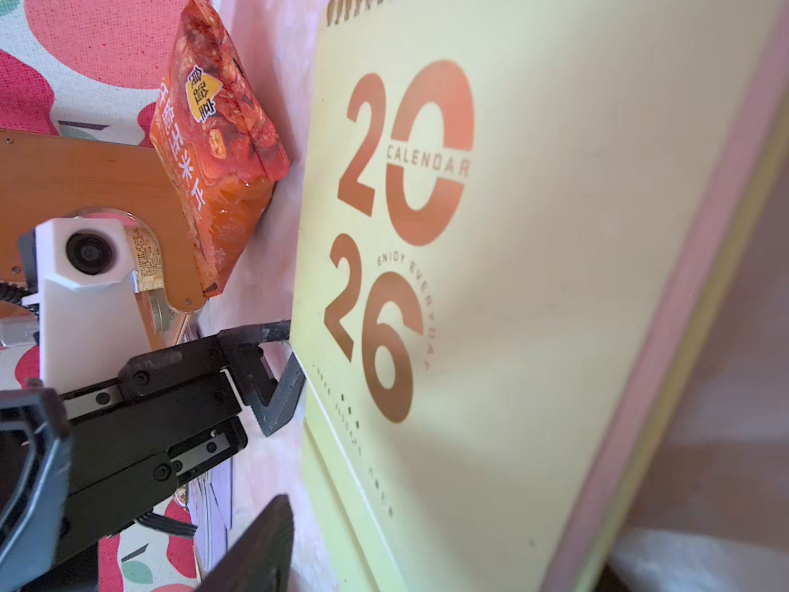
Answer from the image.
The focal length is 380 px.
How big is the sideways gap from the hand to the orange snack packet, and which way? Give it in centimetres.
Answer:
left: 10.1 cm
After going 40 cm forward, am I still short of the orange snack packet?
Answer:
no
